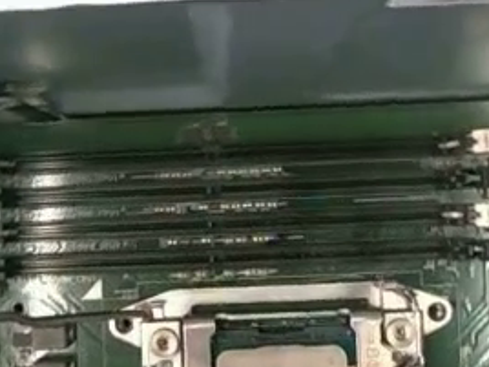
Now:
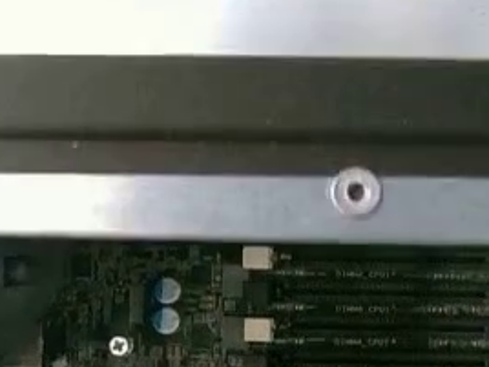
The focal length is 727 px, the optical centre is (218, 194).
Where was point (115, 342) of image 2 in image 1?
out of view
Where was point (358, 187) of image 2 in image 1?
moved
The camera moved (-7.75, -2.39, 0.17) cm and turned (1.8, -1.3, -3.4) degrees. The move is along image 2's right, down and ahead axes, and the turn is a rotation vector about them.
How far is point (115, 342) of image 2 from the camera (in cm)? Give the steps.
Same point in image 1: out of view, so can't triangulate
Depth by eye ≈ 21.9 cm
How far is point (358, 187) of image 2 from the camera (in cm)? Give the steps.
Same point in image 1: it moved, so can't triangulate
Depth by eye ≈ 7.3 cm
